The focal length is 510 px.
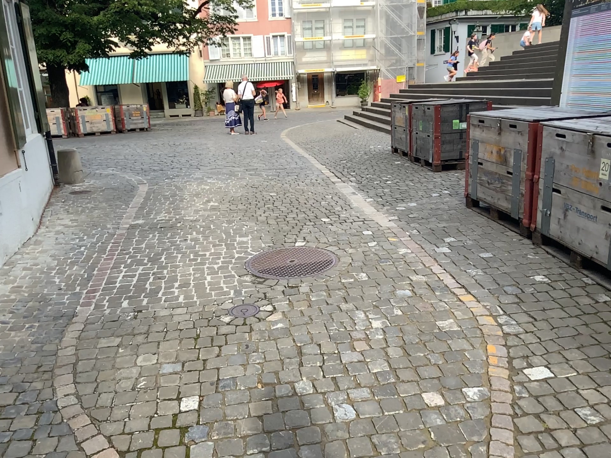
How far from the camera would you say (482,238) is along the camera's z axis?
13.8 ft

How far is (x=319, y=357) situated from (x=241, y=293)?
96cm

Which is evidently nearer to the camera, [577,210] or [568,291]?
[568,291]

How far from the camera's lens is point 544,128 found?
3783mm

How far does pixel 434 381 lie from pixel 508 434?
0.41 meters

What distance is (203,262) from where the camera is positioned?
3.95 m

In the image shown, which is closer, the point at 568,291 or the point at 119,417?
the point at 119,417

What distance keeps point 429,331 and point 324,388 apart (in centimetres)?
77

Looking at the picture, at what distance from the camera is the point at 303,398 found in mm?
2283

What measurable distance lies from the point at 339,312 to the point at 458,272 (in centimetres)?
102

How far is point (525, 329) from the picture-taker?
275 centimetres

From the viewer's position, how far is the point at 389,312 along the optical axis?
119 inches

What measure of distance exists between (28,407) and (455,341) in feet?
6.83

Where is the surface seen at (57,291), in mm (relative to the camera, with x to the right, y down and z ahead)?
(-1679, 427, 3510)

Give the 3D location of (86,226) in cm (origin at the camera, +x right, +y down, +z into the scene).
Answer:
(-209, -3, 494)

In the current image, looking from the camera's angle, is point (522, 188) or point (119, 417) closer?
point (119, 417)

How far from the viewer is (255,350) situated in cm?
269

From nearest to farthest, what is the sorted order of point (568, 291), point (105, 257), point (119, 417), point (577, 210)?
point (119, 417)
point (568, 291)
point (577, 210)
point (105, 257)

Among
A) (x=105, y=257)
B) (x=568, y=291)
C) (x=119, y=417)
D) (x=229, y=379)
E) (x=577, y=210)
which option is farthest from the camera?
(x=105, y=257)

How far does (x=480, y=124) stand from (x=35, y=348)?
4.03 meters

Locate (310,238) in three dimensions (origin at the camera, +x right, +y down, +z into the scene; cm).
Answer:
(9, 8, 441)

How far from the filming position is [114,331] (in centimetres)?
294

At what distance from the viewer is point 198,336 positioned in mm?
2854
